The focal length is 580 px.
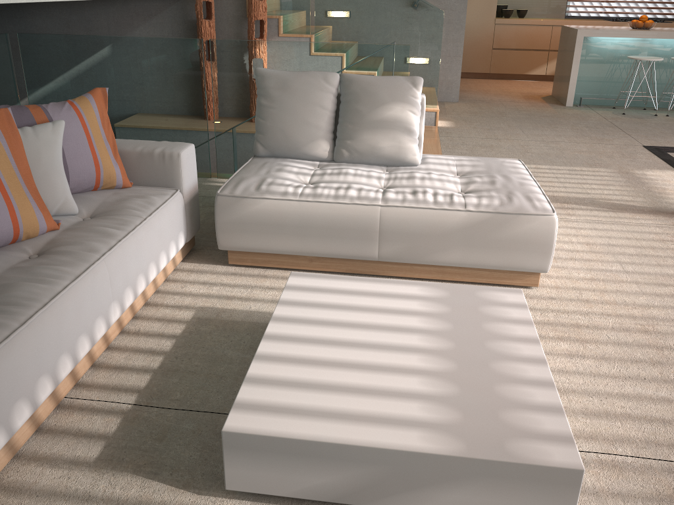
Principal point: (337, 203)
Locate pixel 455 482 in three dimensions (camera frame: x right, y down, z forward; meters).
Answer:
(0.30, 0.70, 1.46)

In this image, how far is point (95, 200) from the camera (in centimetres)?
260

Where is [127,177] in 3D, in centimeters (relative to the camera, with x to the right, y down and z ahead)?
(-99, -12, 275)

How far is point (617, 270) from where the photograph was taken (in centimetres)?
294

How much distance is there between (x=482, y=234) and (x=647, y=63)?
5.57m

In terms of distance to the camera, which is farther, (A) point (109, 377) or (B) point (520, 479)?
(A) point (109, 377)

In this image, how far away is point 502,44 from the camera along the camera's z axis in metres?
8.83

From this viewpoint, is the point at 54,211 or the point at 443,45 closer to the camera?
the point at 54,211

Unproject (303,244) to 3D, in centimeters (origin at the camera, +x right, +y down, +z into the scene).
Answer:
(-16, 20, 277)

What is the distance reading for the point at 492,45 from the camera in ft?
29.1

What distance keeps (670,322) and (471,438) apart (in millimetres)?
1478

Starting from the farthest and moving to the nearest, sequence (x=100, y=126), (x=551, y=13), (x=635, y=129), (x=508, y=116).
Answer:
(x=551, y=13), (x=508, y=116), (x=635, y=129), (x=100, y=126)

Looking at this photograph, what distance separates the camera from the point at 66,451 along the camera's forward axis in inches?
68.8

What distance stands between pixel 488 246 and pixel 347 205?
2.18 ft

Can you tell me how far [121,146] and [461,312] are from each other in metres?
1.80

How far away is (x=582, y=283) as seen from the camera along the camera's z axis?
281cm

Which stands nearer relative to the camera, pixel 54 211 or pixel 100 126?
pixel 54 211

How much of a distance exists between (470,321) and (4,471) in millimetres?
1499

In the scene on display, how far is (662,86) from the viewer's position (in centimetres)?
700

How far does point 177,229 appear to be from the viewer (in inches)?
108

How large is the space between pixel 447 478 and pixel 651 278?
1.93 meters

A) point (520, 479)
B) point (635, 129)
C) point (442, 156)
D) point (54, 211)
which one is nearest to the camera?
point (520, 479)

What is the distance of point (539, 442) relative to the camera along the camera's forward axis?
147 centimetres
